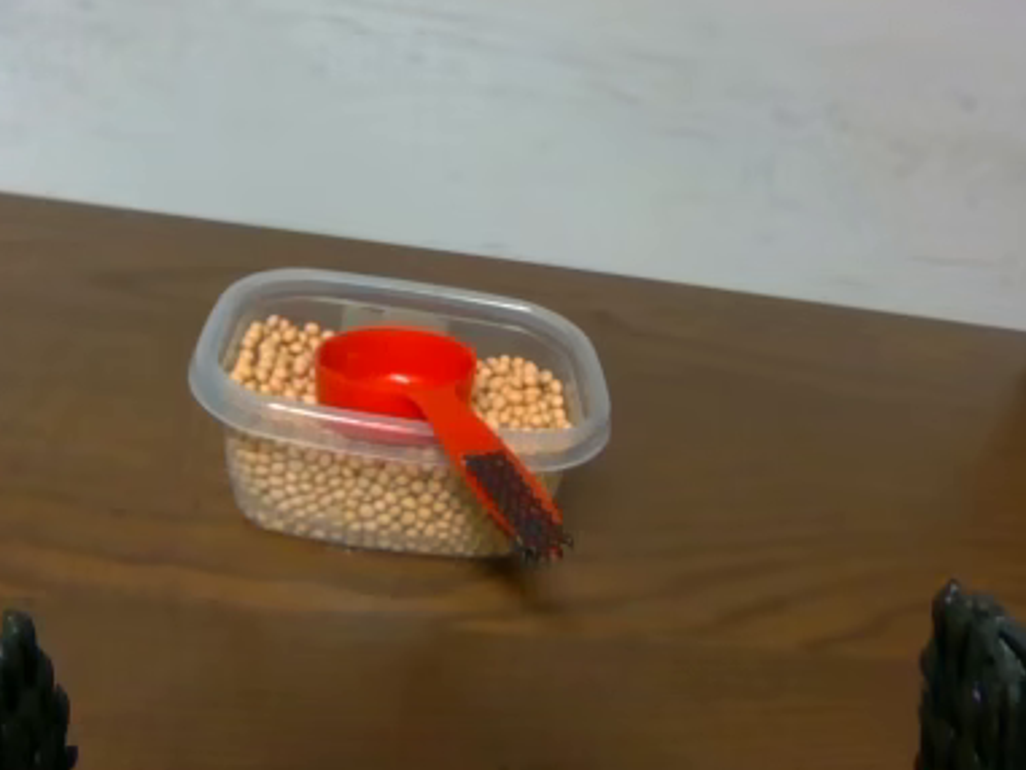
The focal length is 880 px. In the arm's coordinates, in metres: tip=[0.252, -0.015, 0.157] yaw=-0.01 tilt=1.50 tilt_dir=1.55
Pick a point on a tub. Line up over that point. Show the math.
Tub: pixel (397, 432)
Where the gripper would land: below the image
Error right in the image ~ -0.011 m
Error up in the image ~ 0.190 m
Image right, in the arm's axes = (cos(yaw), sin(yaw)) = (cos(-0.01), sin(-0.01)) = (1.000, -0.010)
Image up, in the arm's axes = (-sin(yaw), cos(yaw)) = (0.010, 1.000)
Move = error right * image right + error up * image up = -0.011 * (1.000, -0.010) + 0.190 * (0.010, 1.000) = (-0.009, 0.190) m
New position = tip + move = (0.252, -0.015) + (-0.009, 0.190) = (0.243, 0.175) m
Distance to move = sqrt((-0.009)**2 + 0.190**2) = 0.190 m
Lined up before moving (within 0.02 m)? 0.190 >= 0.02, so no
